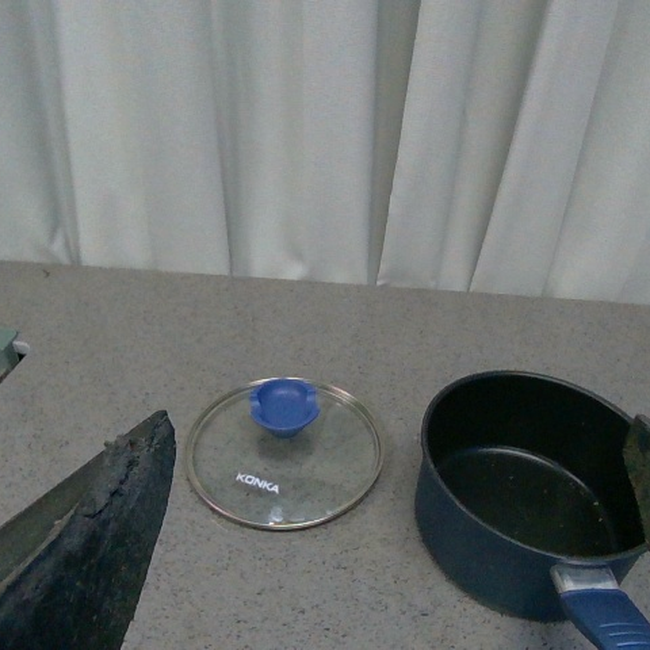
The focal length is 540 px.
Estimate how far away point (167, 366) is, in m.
0.562
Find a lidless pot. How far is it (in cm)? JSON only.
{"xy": [470, 535], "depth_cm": 33.5}
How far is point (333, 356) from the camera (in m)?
0.591
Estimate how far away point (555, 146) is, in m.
0.603
